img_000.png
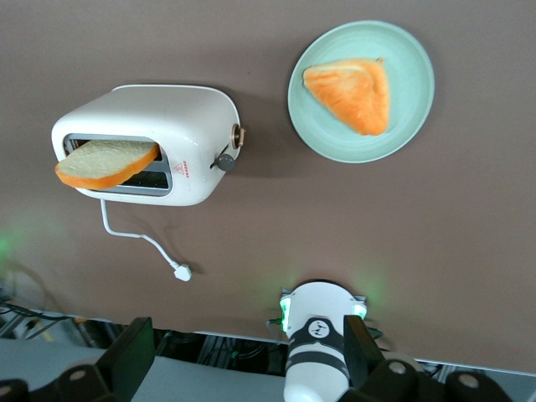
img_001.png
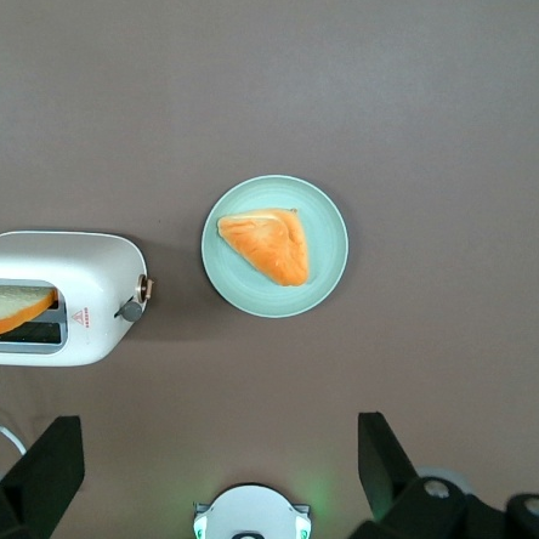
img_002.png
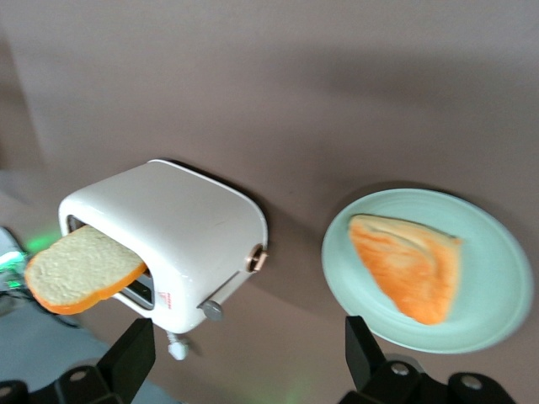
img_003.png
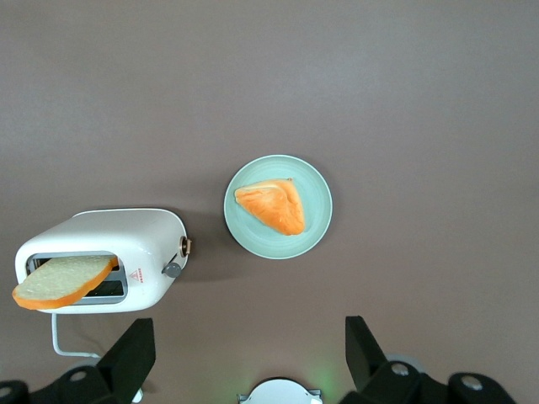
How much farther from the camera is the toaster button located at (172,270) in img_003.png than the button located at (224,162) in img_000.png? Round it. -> 8 centimetres.
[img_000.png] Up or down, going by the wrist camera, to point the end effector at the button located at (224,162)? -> Up.
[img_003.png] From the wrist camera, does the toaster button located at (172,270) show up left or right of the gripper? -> Left.
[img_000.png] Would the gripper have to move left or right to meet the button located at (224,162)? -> Left.
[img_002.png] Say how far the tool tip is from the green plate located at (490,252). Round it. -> 26 centimetres.
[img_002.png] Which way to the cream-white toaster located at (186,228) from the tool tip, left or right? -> Left.
